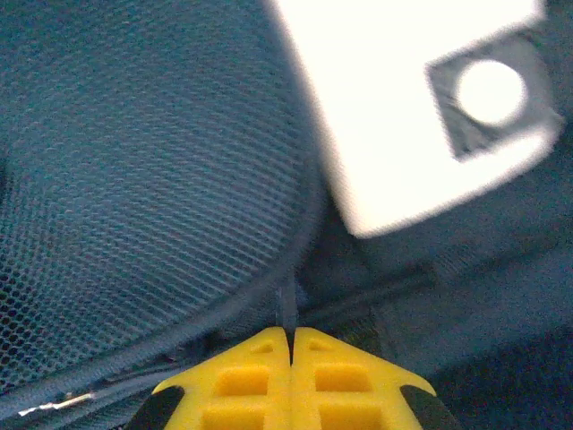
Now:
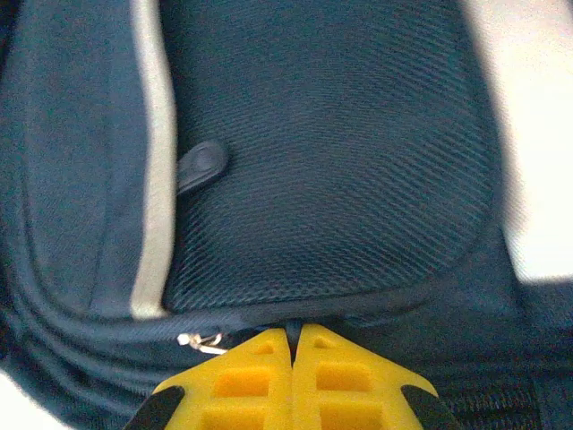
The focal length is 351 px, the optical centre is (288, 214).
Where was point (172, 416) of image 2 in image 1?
on the gripper
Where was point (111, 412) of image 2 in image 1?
out of view
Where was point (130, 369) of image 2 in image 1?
out of view
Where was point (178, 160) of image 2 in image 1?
out of view
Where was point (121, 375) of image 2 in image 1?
out of view
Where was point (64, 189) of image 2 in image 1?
out of view
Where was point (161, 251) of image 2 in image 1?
out of view
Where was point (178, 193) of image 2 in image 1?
out of view
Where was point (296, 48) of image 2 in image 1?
out of view
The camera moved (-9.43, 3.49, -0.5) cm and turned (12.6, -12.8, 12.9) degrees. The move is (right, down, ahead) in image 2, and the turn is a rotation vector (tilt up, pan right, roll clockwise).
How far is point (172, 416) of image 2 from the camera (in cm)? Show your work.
Match in image 1: it moves with the camera, so can't triangulate
Estimated depth ≈ 5.5 cm
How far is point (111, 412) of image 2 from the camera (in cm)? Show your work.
Match in image 1: out of view, so can't triangulate
Estimated depth ≈ 11.4 cm
